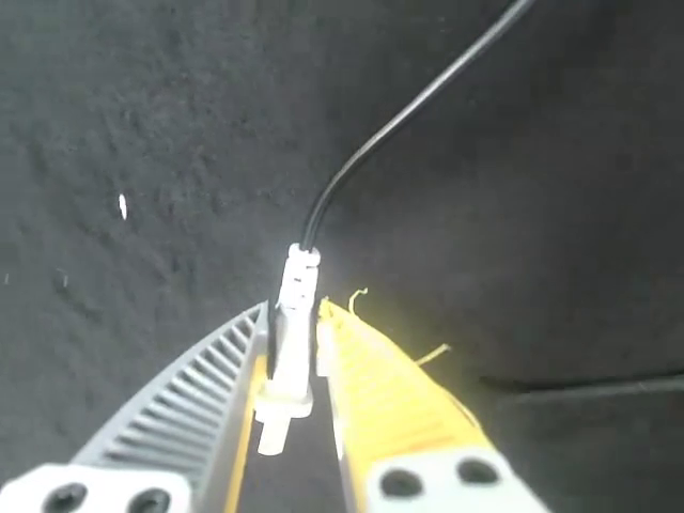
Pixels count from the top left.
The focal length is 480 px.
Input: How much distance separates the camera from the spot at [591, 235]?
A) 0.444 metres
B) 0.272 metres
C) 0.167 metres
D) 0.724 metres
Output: C
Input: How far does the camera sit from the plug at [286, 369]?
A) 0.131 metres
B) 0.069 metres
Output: A
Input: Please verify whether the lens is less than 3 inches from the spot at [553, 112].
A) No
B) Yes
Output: A
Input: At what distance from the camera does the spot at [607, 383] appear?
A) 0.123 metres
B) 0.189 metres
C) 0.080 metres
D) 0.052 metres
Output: B
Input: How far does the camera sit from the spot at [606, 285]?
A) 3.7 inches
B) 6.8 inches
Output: B
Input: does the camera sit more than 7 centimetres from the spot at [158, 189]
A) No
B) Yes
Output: B
